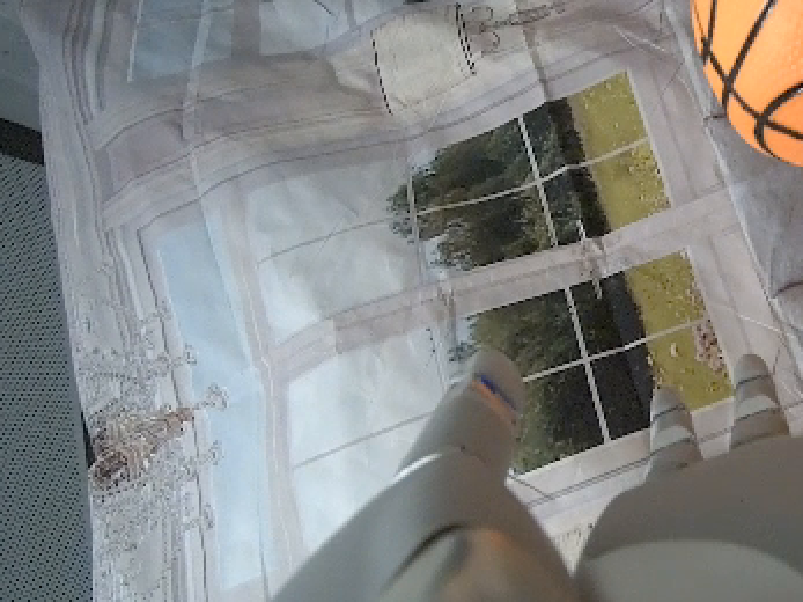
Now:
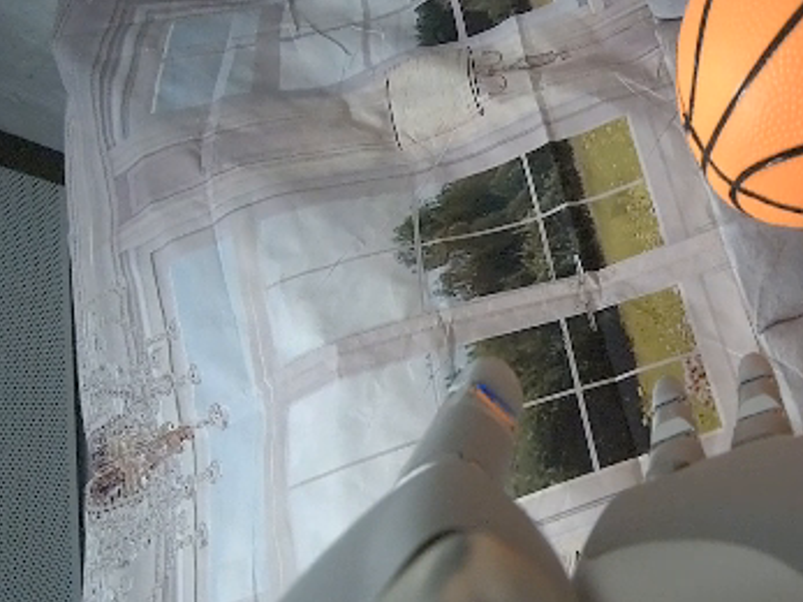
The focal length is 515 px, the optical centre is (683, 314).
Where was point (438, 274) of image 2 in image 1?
[435, 244]
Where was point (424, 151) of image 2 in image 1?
[415, 115]
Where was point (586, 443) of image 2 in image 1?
[595, 415]
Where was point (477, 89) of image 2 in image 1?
[468, 47]
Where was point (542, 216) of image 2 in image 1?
[542, 181]
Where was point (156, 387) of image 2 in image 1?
[151, 369]
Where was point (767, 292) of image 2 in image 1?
[779, 254]
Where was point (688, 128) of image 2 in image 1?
[707, 56]
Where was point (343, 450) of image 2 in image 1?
[346, 427]
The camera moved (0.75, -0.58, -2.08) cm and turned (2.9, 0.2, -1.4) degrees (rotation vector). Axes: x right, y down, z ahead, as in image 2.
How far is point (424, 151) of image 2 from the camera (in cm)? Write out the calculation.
In image 1: (415, 115)
Lens distortion: small, but non-square pixels can throw off triangulation
Depth ~ 60.6 cm
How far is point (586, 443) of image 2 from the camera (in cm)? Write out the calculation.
In image 1: (595, 415)
Lens distortion: small, but non-square pixels can throw off triangulation
Depth ~ 48.6 cm
